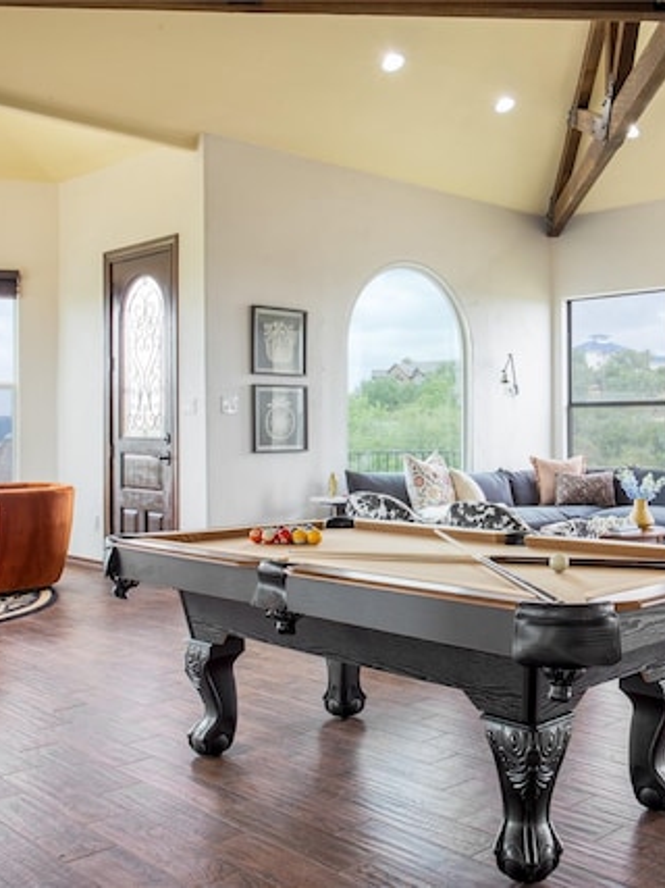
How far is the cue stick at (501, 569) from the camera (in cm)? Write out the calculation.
Edges: (432, 529), (557, 602)
Real span ≈ 41.0 cm
Span in pixels = √((557 - 432)² + (602 - 529)²) = 145 px
Focal length ≈ 950 px
Distance = focal length × real span / span in pixels = 950 × 41.0 / 145 = 268.6 cm
